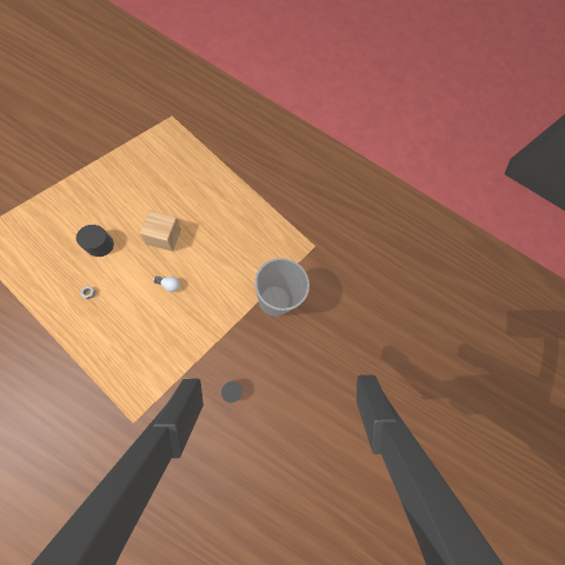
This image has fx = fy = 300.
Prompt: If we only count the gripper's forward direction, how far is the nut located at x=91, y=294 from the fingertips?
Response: 268mm.

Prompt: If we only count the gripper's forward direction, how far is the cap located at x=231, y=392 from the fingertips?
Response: 212mm.

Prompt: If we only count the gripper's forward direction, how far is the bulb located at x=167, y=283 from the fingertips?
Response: 282mm.

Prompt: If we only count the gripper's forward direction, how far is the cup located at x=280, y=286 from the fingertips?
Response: 322mm.

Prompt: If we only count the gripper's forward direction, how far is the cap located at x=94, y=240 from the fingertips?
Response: 293mm.

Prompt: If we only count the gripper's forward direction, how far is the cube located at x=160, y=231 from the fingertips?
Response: 305mm.

